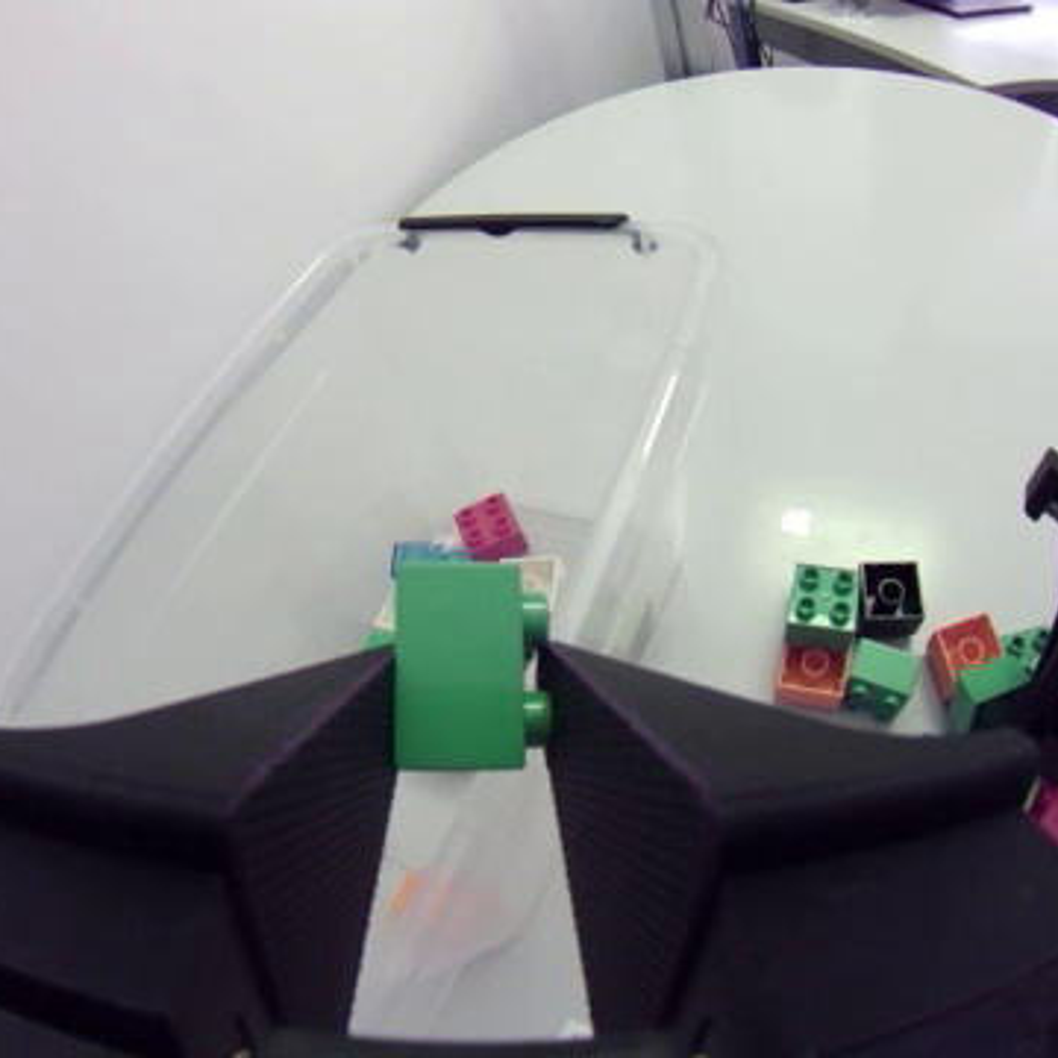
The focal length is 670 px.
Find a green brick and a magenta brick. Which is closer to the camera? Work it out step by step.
Green brick: at (471, 715), depth ≈ 9.0 cm
Magenta brick: at (489, 527), depth ≈ 36.6 cm
Depths: 9.0 < 36.6
Closer: green brick
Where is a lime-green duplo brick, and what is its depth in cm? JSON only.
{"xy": [824, 601], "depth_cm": 25.8}
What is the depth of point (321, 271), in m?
0.295
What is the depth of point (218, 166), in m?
0.501
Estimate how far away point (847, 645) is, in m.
0.251
